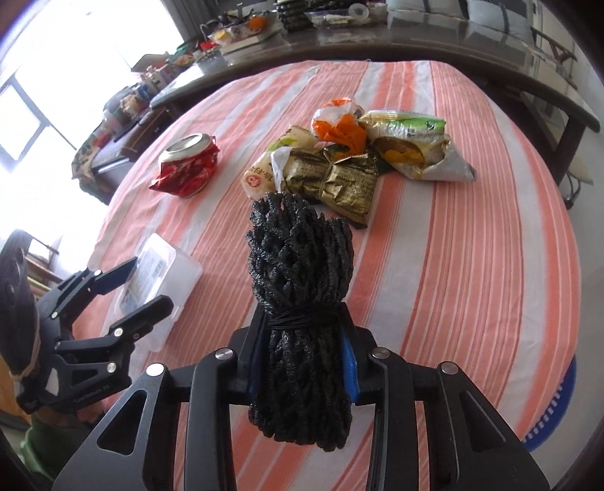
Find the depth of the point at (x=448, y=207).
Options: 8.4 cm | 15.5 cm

15.5 cm

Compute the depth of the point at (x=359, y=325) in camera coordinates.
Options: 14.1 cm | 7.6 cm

14.1 cm

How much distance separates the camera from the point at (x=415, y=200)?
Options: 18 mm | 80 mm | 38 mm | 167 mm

167 mm

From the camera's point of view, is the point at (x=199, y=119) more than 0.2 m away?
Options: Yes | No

Yes

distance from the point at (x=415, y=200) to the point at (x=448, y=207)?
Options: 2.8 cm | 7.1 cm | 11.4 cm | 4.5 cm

2.8 cm

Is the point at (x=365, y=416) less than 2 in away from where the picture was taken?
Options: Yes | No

No

